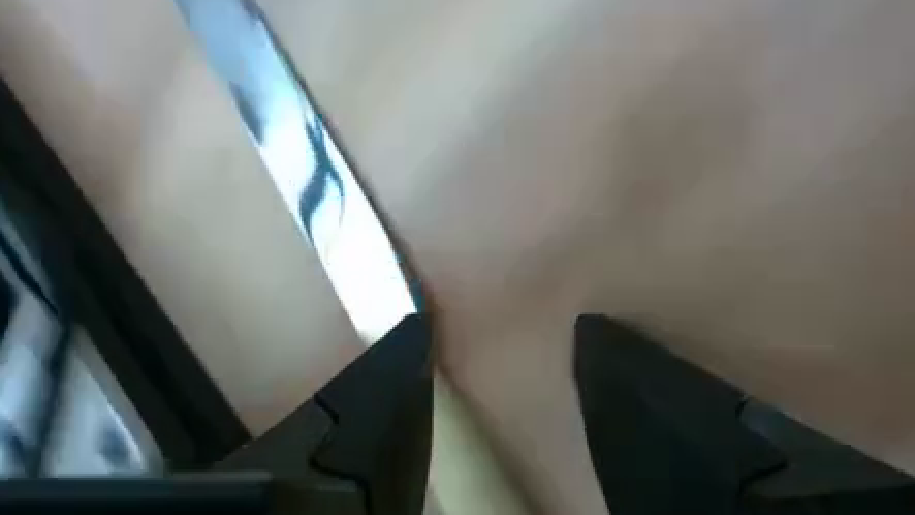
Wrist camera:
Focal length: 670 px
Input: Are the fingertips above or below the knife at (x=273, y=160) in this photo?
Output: below
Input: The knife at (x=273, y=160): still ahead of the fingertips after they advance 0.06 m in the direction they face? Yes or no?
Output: no
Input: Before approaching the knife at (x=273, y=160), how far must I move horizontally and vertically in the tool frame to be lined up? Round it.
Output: left by 0.05 m; up by 0.02 m
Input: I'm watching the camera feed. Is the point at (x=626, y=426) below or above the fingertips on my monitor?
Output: below
